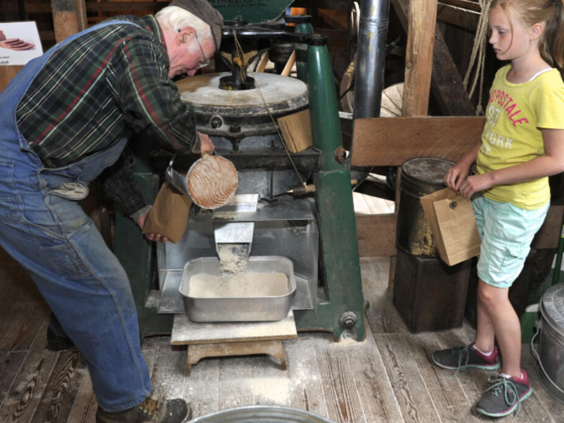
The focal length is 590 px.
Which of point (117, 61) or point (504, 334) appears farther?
point (504, 334)

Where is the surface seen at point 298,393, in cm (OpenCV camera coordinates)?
(6, 70, 232)

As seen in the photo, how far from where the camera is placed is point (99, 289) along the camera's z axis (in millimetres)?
1840

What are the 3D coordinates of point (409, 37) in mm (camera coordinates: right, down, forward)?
(555, -754, 2556)

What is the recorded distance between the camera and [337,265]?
2.51 meters

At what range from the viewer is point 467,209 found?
7.23 ft

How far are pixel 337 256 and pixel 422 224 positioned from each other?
39 centimetres

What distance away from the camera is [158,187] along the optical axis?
2420 millimetres

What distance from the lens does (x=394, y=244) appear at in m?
3.10

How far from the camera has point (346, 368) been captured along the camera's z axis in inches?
96.6

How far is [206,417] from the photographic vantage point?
1.15 m

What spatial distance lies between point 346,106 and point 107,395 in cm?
312

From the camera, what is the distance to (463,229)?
7.28ft

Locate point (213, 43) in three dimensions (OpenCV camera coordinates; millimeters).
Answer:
(-199, -489, 1720)

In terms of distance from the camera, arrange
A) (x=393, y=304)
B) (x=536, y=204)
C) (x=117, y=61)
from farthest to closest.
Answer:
(x=393, y=304), (x=536, y=204), (x=117, y=61)

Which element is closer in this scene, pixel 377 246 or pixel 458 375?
pixel 458 375

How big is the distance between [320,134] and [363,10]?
1.49 meters

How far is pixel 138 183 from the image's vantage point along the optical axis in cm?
238

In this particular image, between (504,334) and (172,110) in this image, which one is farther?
(504,334)

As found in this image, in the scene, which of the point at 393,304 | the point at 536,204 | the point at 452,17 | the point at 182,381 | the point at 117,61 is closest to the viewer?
the point at 117,61

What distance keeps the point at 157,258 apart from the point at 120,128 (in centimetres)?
102

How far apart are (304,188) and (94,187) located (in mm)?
996

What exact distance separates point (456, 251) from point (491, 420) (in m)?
0.62
